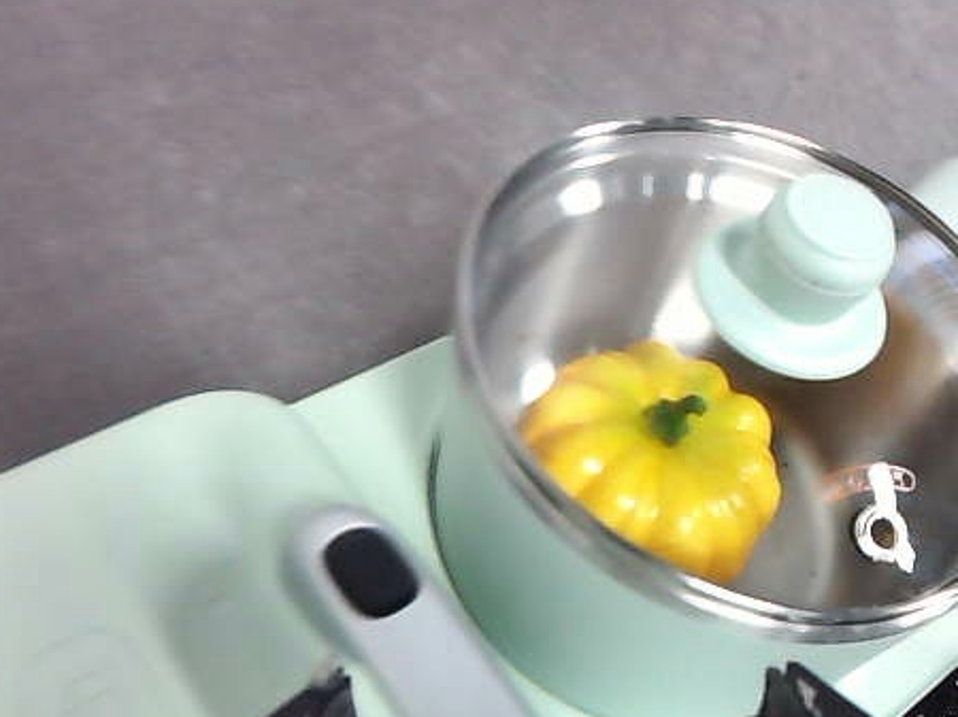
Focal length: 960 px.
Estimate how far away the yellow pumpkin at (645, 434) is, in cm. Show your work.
Actual size ≈ 7.5 cm
Edges: (558, 372), (769, 523)
Size in the image = sqrt((769 - 558)^2 + (523 - 372)^2) = 259 px
Distance from the camera = focal length * actual size / size in the image = 960 * 7.5 / 259 = 27.8 cm
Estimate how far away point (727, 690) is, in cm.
24.9
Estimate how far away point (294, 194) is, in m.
0.43
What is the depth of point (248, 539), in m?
0.25
